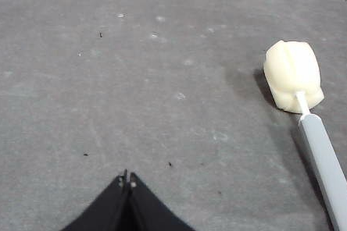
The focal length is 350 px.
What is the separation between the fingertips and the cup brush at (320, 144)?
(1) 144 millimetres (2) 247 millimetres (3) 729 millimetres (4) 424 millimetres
2

